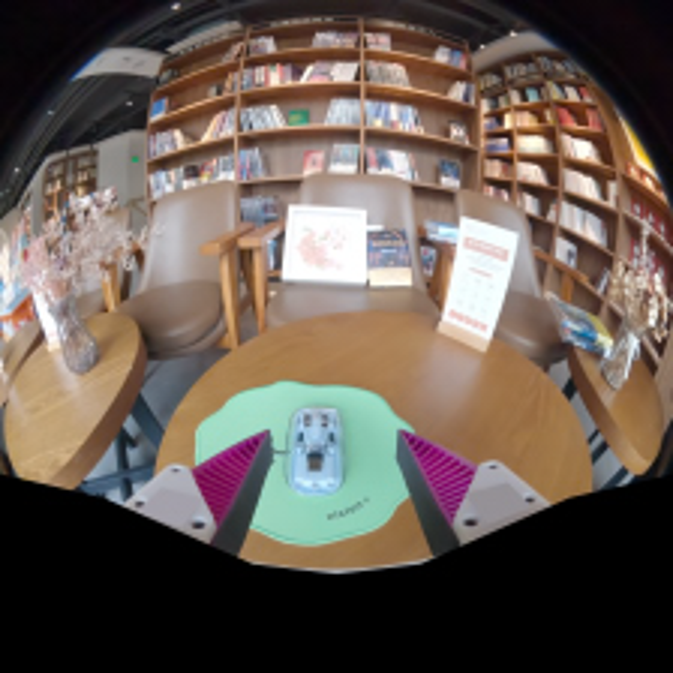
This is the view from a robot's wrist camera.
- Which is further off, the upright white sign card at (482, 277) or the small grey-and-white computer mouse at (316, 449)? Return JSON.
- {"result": "upright white sign card"}
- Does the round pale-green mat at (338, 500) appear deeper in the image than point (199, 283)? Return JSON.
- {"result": false}
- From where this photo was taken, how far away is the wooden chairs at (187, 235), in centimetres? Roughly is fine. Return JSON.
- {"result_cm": 93}
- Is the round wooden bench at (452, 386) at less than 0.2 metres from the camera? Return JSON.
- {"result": false}
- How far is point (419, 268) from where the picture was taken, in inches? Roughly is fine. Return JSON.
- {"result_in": 37}
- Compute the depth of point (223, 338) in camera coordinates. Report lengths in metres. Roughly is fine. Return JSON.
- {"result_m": 0.83}
